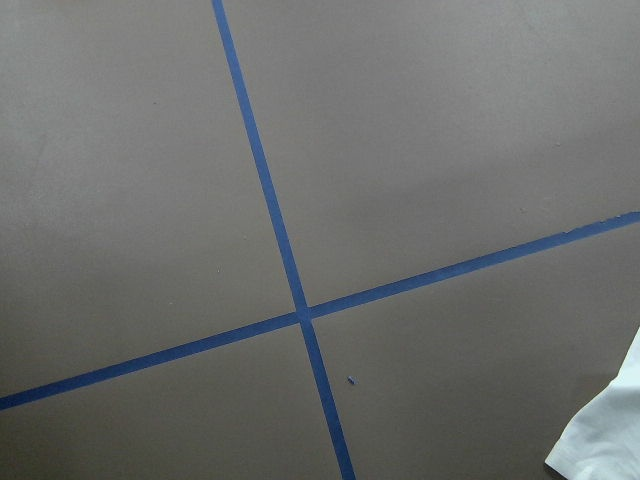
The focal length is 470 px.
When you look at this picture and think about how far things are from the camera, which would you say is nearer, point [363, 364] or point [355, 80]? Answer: point [363, 364]
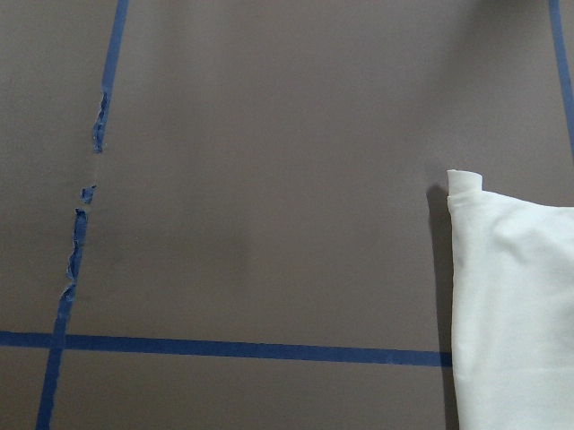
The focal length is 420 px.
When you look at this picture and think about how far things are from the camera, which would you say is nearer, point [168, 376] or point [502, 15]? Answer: point [168, 376]
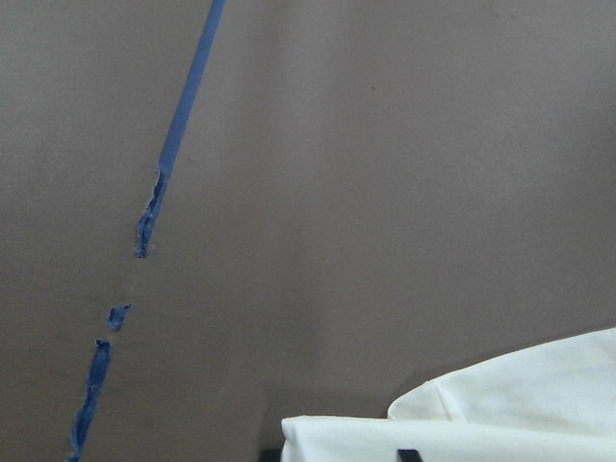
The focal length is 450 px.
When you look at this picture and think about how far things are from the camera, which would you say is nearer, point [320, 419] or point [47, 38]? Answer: point [320, 419]
